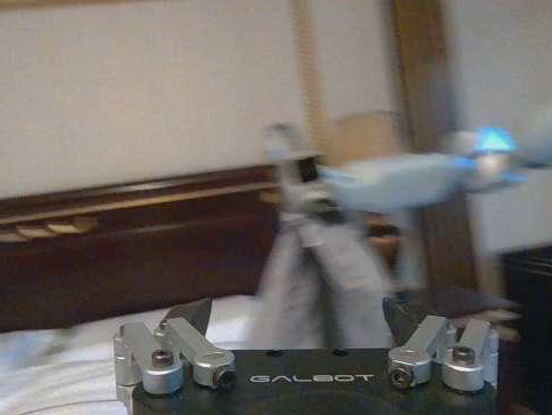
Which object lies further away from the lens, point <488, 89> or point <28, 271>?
Point <488, 89> is farther.
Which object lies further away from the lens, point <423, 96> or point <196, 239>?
Point <423, 96> is farther.
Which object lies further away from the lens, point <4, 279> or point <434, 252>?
Point <434, 252> is farther.
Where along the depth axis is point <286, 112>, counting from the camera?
It's 7 ft away.
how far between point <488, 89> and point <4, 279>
Roughly 7 ft.
